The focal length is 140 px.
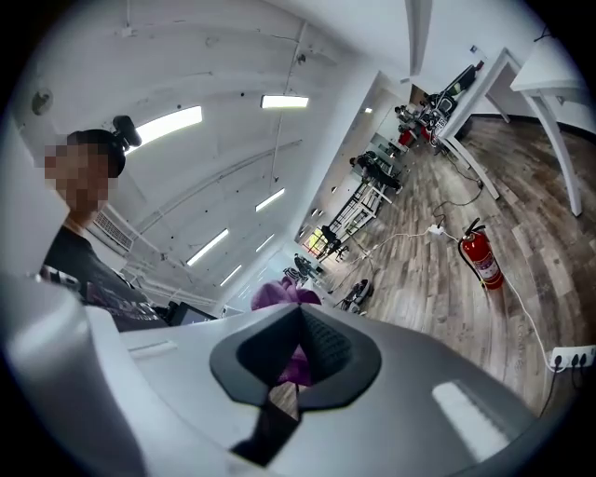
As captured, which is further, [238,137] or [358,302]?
[238,137]

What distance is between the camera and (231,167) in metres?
2.708

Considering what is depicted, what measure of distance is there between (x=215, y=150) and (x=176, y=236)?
2.190m

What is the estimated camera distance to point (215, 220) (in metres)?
3.679

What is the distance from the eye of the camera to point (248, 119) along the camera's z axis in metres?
2.166

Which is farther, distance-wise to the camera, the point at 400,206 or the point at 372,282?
the point at 400,206

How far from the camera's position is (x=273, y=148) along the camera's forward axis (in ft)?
11.081

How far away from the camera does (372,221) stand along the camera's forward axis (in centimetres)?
401.7

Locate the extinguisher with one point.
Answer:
(477, 254)

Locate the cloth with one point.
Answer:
[284,297]

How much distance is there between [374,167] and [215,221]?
15.556ft

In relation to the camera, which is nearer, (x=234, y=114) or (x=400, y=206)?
(x=234, y=114)

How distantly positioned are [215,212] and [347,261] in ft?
12.484

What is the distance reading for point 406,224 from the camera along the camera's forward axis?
2.005 metres

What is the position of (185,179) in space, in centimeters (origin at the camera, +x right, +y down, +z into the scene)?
(-207.6, -103.2, 201.3)

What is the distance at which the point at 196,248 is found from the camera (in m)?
3.657

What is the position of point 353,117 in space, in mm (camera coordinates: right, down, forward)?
(1287, -2976, 2804)

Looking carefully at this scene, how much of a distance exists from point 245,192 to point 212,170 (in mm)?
1584

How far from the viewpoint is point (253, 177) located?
3834 mm
